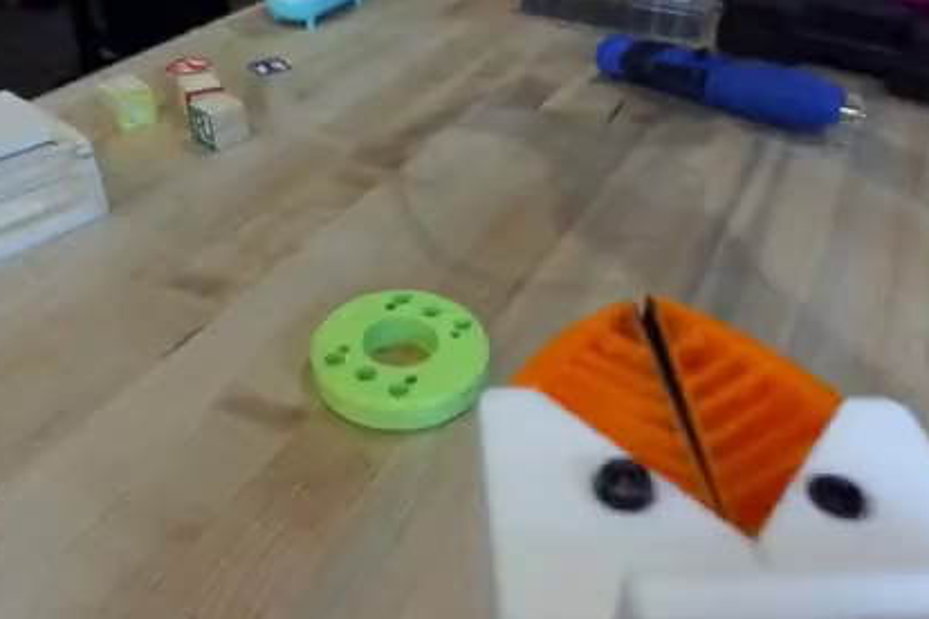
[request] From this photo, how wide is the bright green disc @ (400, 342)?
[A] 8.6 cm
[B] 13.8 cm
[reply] A
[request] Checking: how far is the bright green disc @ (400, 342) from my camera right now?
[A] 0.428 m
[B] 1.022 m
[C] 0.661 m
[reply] A
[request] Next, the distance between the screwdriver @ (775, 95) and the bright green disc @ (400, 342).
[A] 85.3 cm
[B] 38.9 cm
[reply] B
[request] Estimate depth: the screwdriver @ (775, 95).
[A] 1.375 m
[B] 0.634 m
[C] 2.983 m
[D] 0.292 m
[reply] B
